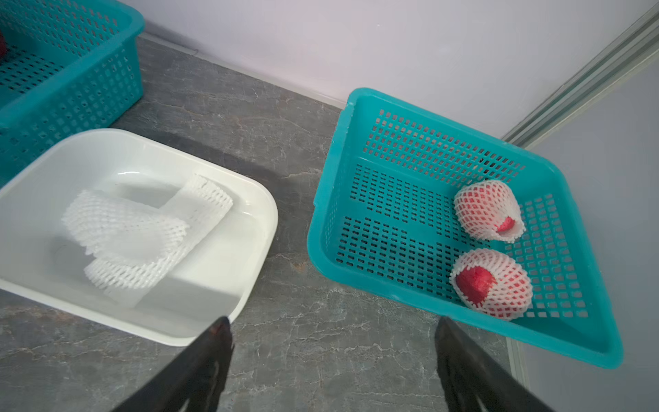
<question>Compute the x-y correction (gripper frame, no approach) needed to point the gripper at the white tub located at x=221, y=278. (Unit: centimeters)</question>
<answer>It's 13.3 cm to the left and 11.4 cm down in the gripper's frame.</answer>
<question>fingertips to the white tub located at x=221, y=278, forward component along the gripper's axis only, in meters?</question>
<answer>Around 0.145 m to go.</answer>
